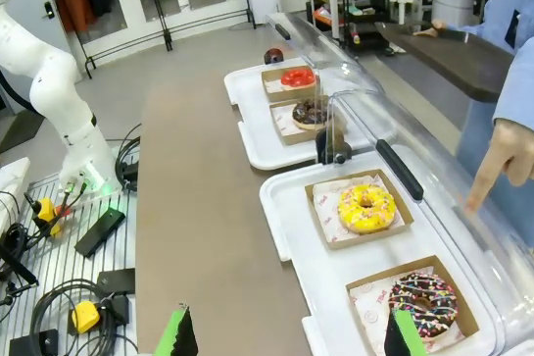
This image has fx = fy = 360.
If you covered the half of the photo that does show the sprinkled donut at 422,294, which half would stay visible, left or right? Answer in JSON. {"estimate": "left"}
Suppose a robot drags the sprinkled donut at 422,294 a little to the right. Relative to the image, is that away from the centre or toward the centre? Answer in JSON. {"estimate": "away from the centre"}
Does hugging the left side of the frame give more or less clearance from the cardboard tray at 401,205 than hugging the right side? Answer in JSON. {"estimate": "more"}
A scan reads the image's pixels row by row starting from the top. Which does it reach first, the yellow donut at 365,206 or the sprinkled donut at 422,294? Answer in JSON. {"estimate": "the yellow donut"}
